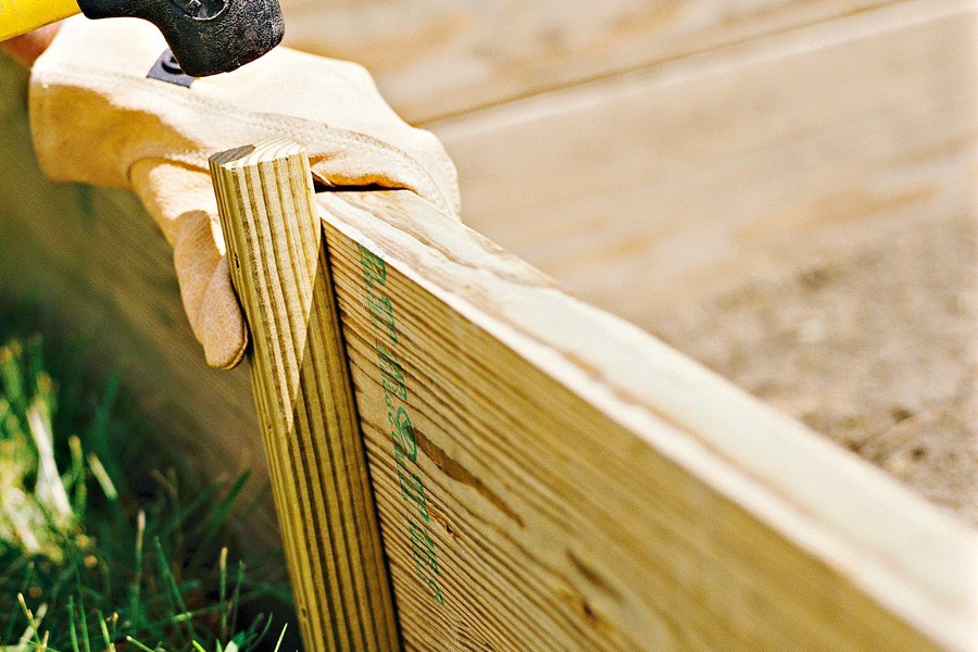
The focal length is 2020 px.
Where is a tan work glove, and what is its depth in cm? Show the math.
Position in the image: (205, 124)
Opposite edges: (30, 115), (456, 180)
Apparent size = sqrt((456 - 30)**2 + (180 - 115)**2) = 431 px
True size ~ 18.7 cm
Distance from the camera = focal length * true size / apparent size = 2020 * 18.7 / 431 = 87.6 cm
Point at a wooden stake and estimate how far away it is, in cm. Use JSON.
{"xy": [325, 499], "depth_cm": 81.6}
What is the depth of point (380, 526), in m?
0.82
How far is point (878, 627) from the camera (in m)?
0.55
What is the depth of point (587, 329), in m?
0.66
